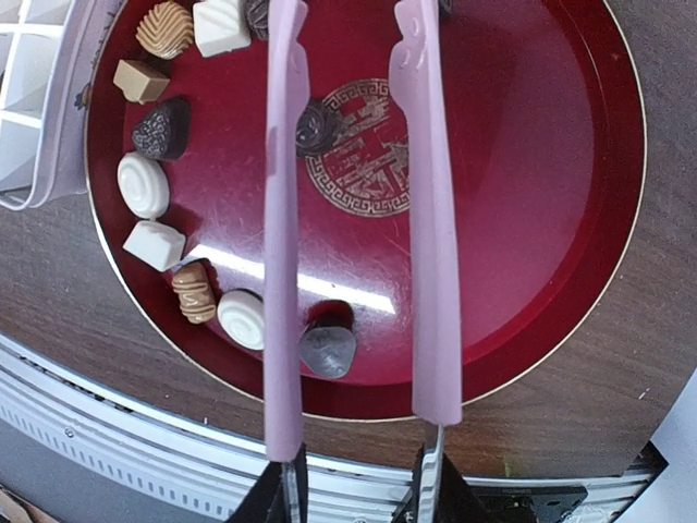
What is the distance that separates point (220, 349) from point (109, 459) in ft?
0.661

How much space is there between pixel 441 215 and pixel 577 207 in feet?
0.540

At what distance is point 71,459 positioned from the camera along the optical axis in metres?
0.257

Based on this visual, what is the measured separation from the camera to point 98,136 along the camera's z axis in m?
0.155

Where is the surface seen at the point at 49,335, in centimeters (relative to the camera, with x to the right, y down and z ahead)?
(-23.8, 6.0, 21.6)

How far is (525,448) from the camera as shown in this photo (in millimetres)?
253

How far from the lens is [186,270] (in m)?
0.186

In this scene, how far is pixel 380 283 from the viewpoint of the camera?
201mm

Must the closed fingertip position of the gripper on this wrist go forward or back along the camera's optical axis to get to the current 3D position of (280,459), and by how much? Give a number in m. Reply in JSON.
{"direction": "back", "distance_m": 0.022}

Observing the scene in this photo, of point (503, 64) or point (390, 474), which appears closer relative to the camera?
point (503, 64)

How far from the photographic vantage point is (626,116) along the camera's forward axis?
0.156 metres

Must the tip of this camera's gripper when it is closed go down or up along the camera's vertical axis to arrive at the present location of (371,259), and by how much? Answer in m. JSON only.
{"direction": "up", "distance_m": 0.054}

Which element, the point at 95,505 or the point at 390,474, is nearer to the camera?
the point at 390,474

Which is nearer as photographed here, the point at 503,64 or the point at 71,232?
the point at 503,64

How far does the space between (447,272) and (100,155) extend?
185 mm

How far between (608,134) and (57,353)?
1.365 ft

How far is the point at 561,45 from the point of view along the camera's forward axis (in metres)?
0.160

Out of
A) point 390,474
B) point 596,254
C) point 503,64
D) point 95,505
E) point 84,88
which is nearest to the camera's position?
point 84,88

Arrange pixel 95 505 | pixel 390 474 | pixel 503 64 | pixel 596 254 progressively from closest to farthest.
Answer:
pixel 503 64 → pixel 596 254 → pixel 390 474 → pixel 95 505

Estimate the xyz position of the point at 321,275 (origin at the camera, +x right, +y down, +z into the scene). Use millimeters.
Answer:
(-17, 9, 199)

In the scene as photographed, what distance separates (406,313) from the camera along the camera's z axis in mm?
207

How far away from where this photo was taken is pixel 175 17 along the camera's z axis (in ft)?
0.454

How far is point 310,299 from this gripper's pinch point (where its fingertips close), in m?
0.118

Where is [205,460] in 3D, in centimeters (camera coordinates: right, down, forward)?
(-11.9, 16.2, 25.0)

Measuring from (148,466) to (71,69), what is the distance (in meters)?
0.305

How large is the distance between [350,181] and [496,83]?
0.094m

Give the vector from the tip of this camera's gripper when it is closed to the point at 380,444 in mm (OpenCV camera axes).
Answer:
(18, 79, 152)
